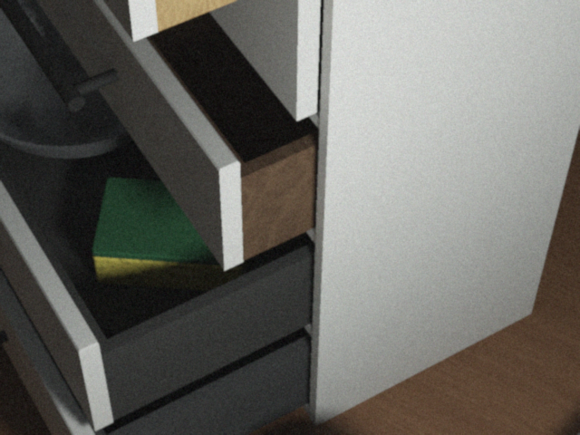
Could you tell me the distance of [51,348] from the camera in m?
0.839

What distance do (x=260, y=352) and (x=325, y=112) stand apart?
0.310m

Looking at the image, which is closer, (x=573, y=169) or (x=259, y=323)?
(x=259, y=323)

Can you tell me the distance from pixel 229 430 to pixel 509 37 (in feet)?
1.104

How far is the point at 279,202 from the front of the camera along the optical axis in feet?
2.473

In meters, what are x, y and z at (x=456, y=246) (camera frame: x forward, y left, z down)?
(0.867, -0.105, 0.018)

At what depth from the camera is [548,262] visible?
40.61 inches

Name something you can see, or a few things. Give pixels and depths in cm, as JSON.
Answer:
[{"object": "sponge", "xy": [152, 241], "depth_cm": 85.9}]

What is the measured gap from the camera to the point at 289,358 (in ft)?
2.906

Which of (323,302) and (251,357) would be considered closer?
(323,302)

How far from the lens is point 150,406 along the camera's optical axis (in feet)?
3.083

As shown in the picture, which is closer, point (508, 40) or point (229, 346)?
point (508, 40)

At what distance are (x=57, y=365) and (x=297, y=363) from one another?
0.507 feet

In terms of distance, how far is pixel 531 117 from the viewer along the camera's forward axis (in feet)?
2.639

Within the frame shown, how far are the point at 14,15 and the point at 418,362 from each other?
1.194 feet

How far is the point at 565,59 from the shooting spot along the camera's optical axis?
2.554ft

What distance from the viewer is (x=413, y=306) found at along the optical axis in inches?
35.24

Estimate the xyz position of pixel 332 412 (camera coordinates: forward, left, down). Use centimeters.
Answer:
(94.2, -2.9, 13.4)
